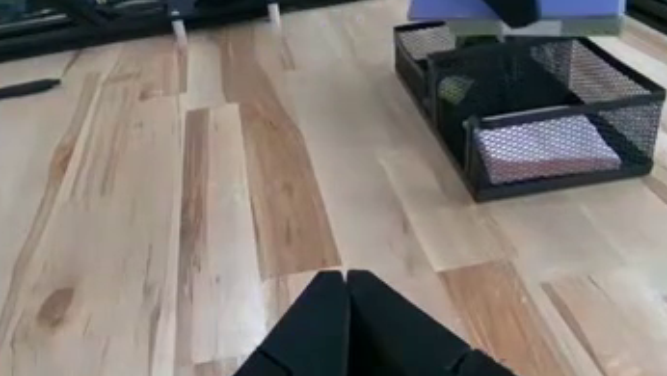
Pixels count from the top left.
[request] Give the depth of point [220, 213] relative to the camera. Answer in a sentence.
[reply] Along the camera's viewing axis, point [220, 213] is 37.7 cm out.
[request] Tell me how far it is between point [330, 27] and point [220, 213]. Answer in a sentence.
[reply] Taking depth into account, point [330, 27] and point [220, 213] are 31.3 cm apart.
[request] I want the depth gap: how far behind point [426, 153] is point [172, 105]? Answer in a sentence.
[reply] The range offset of point [172, 105] beyond point [426, 153] is 9.9 cm.
[request] Which is farther away in this picture, point [340, 72] or point [112, 232]? Answer in a sentence.
[reply] Between point [112, 232] and point [340, 72], the one that lies farther from the camera is point [340, 72].
[request] By what amount is point [330, 27] deeper than point [315, 166]? Answer in a sentence.
[reply] In this image, point [330, 27] is behind point [315, 166] by roughly 21.5 cm.
[request] Give me the direct distance from point [340, 72] to point [172, 105]. Answer in a sentence.
[reply] The straight-line distance between point [340, 72] and point [172, 105] is 14.5 cm.
